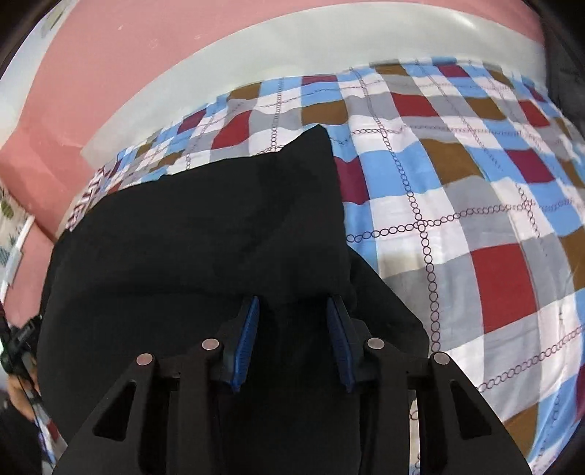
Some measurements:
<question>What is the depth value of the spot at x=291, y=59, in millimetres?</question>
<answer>363</answer>
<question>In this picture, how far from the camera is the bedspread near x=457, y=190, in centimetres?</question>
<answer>17.8</answer>
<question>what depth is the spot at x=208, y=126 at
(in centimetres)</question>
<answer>38.0</answer>
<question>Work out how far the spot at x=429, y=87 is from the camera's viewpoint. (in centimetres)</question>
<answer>27.7</answer>
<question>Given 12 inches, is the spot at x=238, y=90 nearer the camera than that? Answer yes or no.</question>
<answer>no</answer>
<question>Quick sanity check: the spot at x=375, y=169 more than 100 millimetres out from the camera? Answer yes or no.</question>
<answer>yes</answer>
